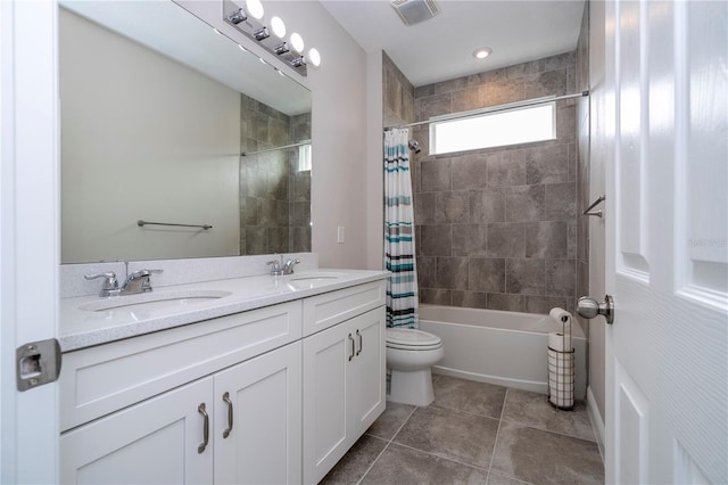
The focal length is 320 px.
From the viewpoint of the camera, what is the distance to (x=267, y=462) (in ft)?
3.43

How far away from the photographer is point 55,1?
426mm

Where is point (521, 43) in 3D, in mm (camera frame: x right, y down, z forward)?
(1290, -1626, 2596)

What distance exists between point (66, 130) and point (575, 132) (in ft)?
10.8

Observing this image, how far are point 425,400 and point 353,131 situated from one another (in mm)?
2015

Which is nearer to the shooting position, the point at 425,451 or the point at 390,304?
the point at 425,451

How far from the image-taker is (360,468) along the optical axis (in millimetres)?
1502

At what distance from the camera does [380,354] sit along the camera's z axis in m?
1.79

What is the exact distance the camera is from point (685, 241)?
1.24ft

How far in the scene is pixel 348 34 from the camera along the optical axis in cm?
243

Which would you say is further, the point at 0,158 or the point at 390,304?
the point at 390,304

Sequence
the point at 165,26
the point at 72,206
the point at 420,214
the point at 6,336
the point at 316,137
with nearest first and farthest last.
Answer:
the point at 6,336, the point at 72,206, the point at 165,26, the point at 316,137, the point at 420,214

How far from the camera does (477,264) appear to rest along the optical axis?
3.12 meters

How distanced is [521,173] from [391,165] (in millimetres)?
1273

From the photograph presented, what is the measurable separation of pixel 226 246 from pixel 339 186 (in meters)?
1.01

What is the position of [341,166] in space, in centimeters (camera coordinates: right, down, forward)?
(-16, -56, 235)

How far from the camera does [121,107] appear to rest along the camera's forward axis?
1.18 m

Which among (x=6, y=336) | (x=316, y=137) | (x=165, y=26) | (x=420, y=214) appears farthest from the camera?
(x=420, y=214)

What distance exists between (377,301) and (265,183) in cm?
91

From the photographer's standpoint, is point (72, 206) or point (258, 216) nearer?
point (72, 206)

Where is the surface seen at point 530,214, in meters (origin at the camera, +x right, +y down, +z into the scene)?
(1.52, -0.25, 2.89)

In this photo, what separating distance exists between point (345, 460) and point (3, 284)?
159cm

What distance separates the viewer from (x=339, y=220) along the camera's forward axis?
7.63 ft
